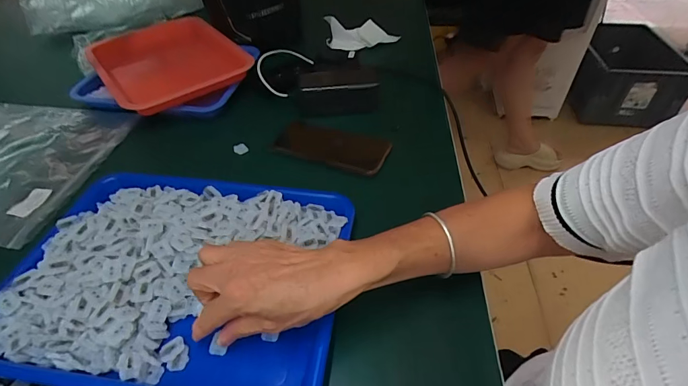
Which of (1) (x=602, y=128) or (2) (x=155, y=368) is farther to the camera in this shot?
(1) (x=602, y=128)

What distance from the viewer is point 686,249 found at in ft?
0.670

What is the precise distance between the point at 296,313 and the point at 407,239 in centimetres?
11.4

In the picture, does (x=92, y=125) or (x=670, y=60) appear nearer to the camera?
(x=92, y=125)

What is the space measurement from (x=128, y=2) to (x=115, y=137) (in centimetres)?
48.6

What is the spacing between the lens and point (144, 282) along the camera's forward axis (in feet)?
1.209

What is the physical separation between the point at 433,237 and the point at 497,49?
1.009 metres

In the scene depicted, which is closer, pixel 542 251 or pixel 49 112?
pixel 542 251

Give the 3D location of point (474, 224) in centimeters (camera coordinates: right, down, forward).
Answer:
(11.9, 2.9, 34.8)

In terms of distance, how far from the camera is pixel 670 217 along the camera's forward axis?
23.7 centimetres

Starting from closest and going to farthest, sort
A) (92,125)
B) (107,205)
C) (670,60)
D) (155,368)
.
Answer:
(155,368) < (107,205) < (92,125) < (670,60)

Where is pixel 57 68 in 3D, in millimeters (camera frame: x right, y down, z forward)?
(-578, -251, 764)

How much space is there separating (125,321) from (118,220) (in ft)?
0.406

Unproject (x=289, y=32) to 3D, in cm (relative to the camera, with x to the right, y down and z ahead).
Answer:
(-11.6, -34.0, 80.2)

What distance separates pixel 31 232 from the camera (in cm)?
45.2

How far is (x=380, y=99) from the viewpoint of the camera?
0.610 metres

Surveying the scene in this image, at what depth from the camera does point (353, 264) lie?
0.310m

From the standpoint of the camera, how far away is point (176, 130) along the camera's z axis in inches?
23.17

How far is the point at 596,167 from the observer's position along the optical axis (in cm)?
28.6

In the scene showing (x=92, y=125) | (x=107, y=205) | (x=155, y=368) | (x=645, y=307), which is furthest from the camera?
(x=92, y=125)

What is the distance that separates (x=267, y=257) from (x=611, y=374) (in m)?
0.243

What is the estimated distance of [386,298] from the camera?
0.360 metres

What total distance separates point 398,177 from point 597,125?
1.540m
